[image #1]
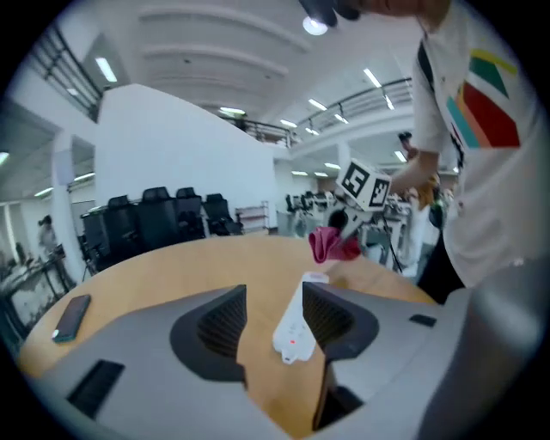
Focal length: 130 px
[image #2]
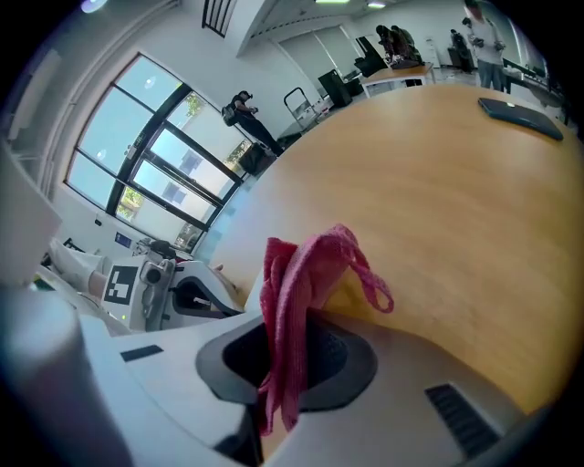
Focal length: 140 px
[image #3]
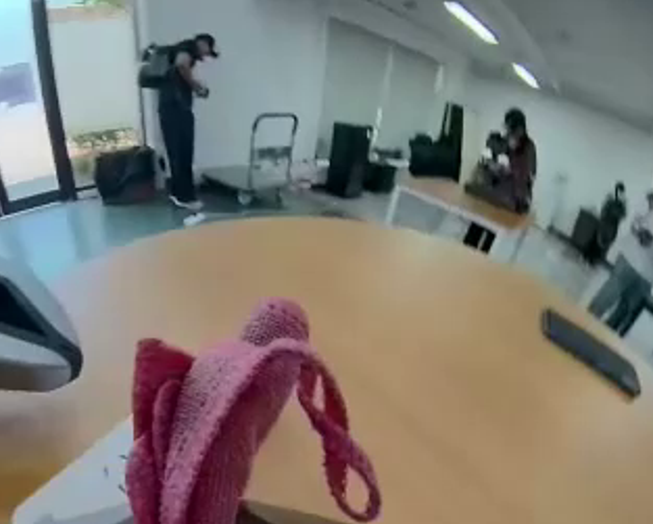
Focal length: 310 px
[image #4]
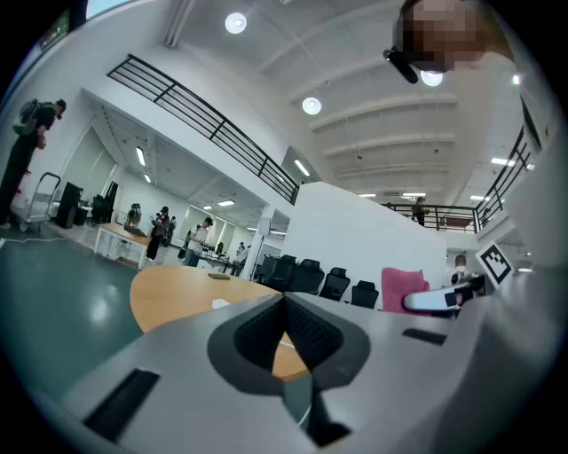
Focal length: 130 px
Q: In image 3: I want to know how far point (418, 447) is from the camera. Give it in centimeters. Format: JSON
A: {"answer_cm": 21}
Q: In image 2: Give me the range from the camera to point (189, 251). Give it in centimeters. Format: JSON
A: {"answer_cm": 343}
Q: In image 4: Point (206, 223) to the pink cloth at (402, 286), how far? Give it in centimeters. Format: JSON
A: {"answer_cm": 344}
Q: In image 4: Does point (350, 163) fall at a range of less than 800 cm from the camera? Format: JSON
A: {"answer": true}
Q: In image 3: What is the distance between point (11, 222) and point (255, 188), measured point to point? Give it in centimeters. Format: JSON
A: {"answer_cm": 256}
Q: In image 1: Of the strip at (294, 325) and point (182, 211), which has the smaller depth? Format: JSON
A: {"answer": "strip at (294, 325)"}
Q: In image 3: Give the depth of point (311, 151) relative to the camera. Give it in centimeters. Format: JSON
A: {"answer_cm": 463}
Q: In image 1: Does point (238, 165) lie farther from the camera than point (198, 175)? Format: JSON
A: {"answer": true}
